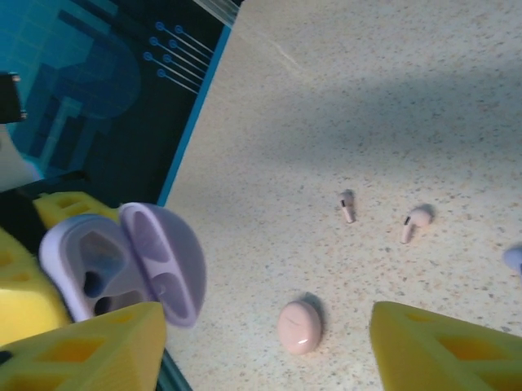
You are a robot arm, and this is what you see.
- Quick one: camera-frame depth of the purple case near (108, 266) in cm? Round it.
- 10 cm
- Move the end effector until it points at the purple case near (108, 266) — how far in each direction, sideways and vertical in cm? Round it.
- left by 5 cm / up by 1 cm
